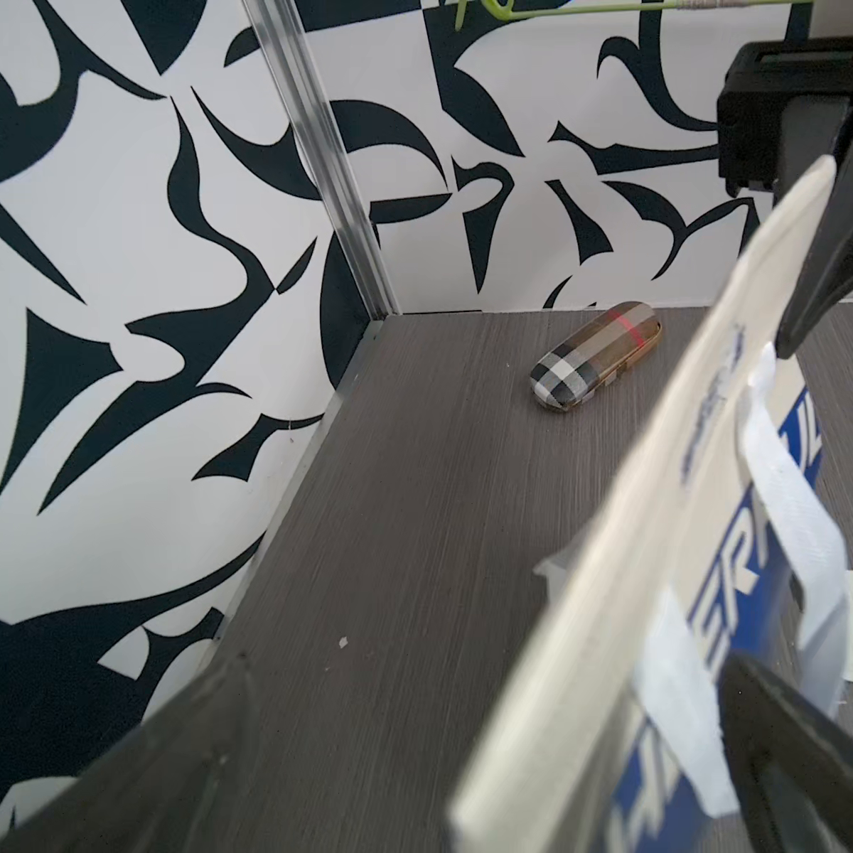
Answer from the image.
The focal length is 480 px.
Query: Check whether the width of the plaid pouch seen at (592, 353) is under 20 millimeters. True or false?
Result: false
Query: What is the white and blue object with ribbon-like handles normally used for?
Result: Carrying items
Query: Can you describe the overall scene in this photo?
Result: A dark gray wood-grain surface sits against walls covered in a bold black and white abstract pattern. A plaid case lies near the back, and a white and blue paper bag with ribbon-like handles is close to the camera on the right. Dark gripper parts show at the edges of the view.
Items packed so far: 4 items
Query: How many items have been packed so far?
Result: So far, 4 items have been packed.
